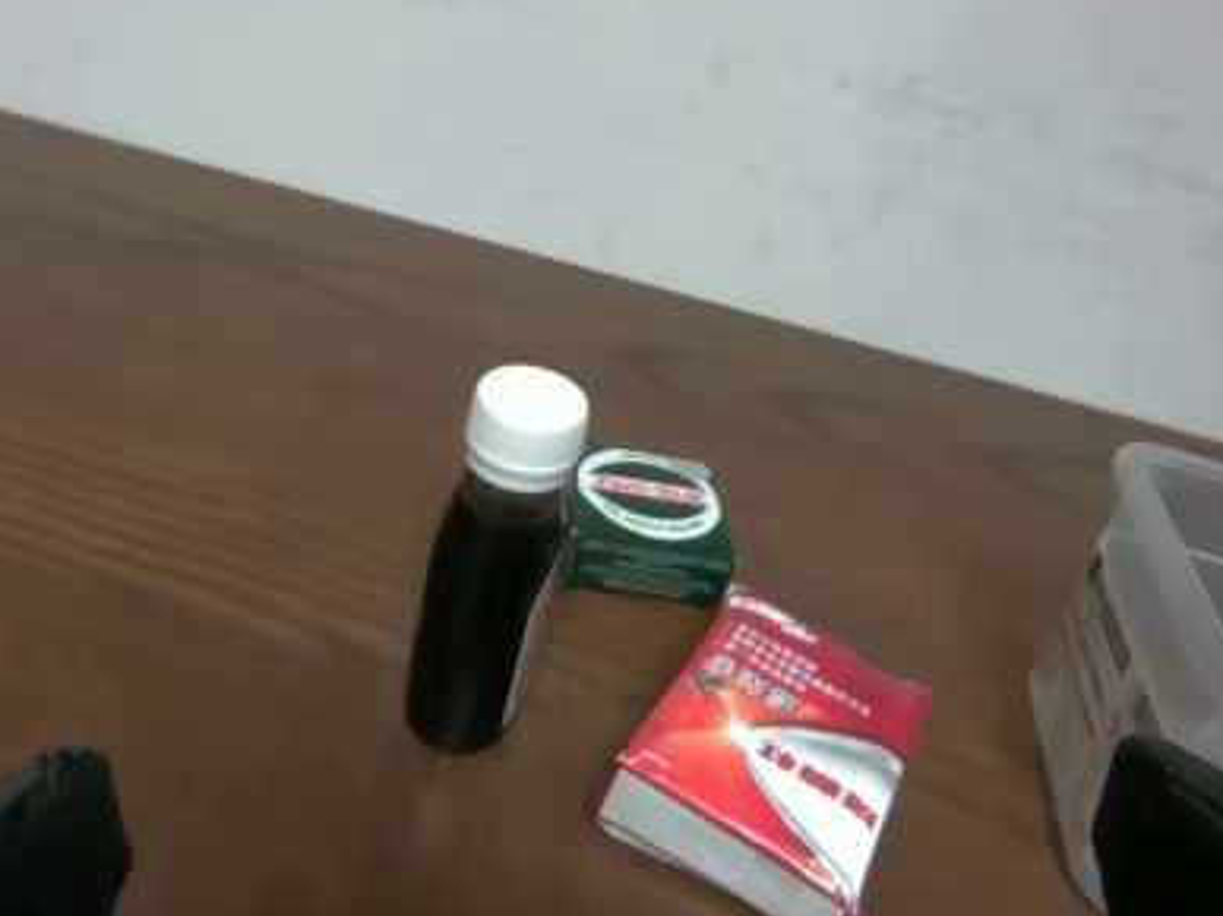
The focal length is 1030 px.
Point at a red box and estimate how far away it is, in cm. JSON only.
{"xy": [756, 775], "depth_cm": 27.3}
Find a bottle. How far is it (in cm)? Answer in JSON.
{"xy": [497, 551], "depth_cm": 26.4}
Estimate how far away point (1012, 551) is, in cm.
46.6
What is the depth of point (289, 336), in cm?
48.4
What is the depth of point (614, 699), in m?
0.336
